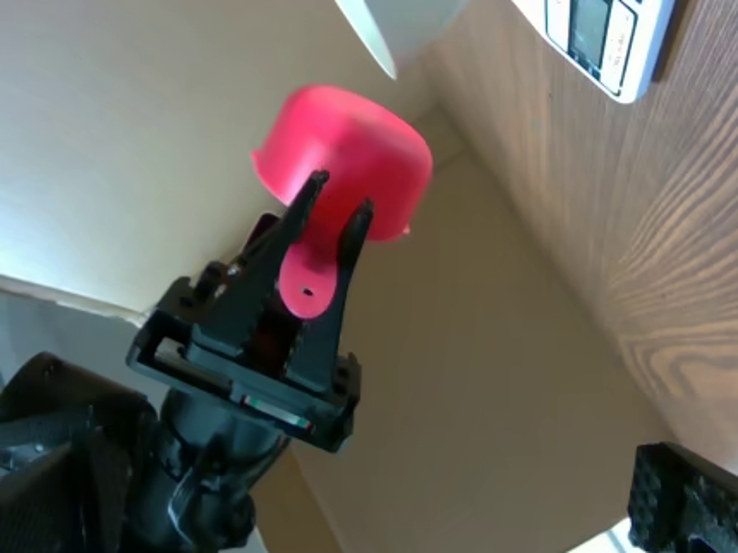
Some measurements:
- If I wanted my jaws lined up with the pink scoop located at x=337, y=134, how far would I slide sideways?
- Estimate: 1.9 centimetres to the left.
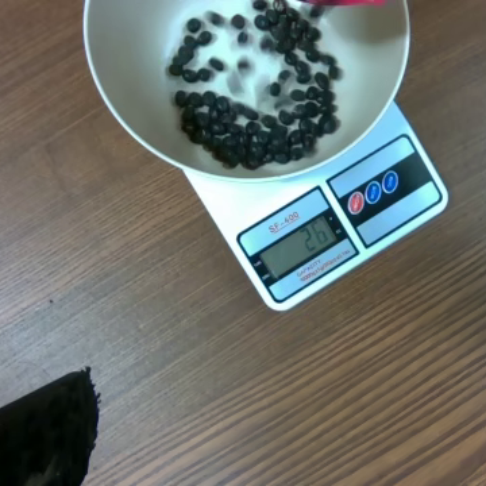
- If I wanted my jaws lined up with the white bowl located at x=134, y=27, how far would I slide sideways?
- Estimate: 10.3 centimetres to the left.
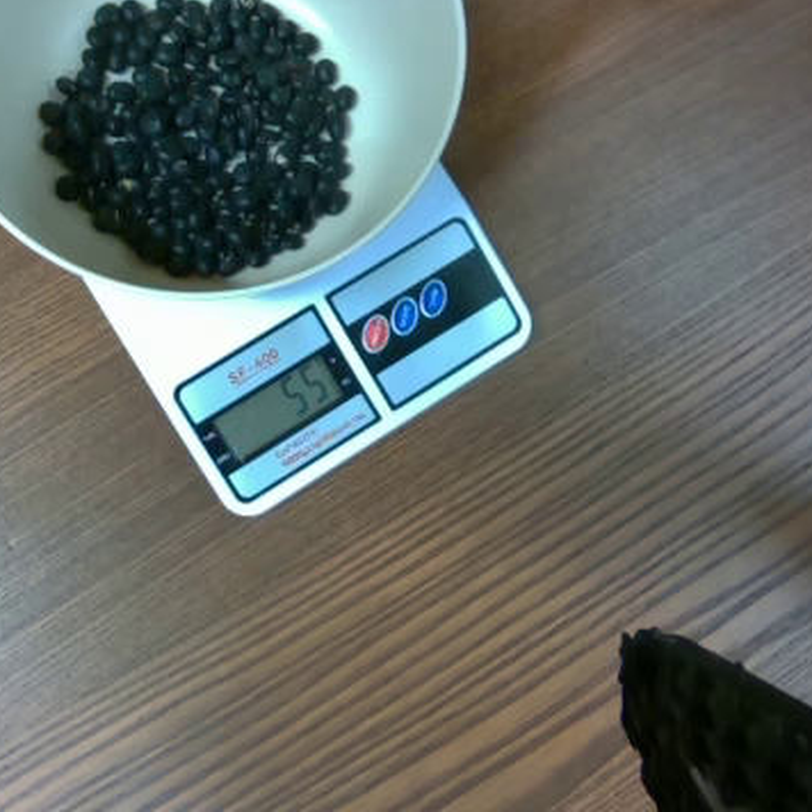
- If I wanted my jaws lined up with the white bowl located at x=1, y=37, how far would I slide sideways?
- Estimate: 10.2 centimetres to the left.
